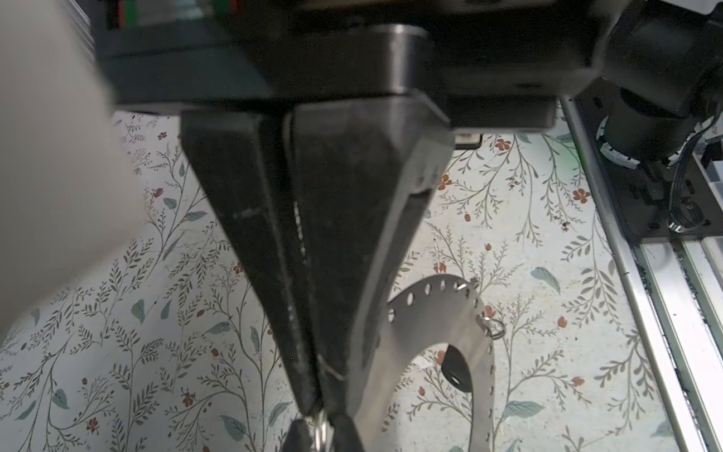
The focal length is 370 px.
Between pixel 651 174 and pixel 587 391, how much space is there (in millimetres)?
197

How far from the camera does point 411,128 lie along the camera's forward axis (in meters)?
0.061

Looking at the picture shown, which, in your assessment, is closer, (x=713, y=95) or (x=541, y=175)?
(x=713, y=95)

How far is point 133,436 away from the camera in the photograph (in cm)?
35.3

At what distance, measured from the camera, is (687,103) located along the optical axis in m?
0.304

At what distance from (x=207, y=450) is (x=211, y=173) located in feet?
1.153

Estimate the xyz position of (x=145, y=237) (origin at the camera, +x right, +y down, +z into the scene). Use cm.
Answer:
(-29.6, 1.5, 48.1)

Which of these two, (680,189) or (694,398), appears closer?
(694,398)

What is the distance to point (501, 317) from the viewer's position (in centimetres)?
34.9

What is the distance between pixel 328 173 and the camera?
0.065 m

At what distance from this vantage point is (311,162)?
0.213 feet

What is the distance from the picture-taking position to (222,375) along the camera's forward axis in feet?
1.208

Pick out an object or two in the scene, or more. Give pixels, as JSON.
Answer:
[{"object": "black key", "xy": [455, 363]}]

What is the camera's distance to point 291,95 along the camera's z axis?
0.062 m

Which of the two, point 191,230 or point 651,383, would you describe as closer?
point 651,383

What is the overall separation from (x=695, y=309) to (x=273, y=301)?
375 millimetres

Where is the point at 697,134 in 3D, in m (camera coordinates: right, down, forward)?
(0.285, -0.074, 0.360)

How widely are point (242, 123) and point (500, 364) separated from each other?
0.323 meters
